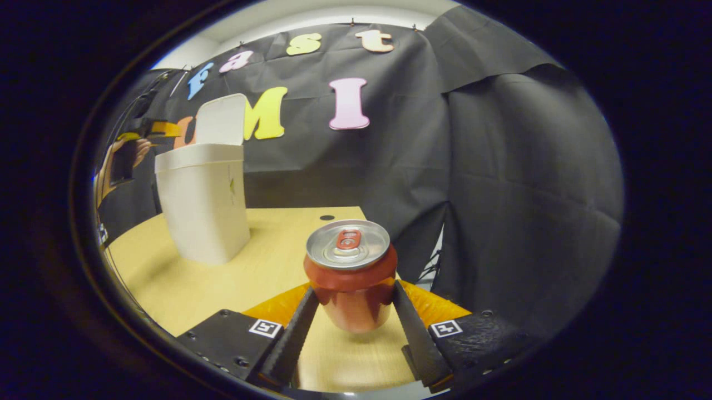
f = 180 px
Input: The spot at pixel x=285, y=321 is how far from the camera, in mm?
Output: Approximately 73 mm.
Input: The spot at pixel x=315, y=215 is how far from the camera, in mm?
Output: Approximately 684 mm.
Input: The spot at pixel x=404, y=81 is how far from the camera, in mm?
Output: Approximately 601 mm.
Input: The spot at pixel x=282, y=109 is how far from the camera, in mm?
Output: Approximately 641 mm.
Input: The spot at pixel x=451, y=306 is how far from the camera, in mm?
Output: Approximately 83 mm.
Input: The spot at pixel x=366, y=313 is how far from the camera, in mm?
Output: Approximately 106 mm.
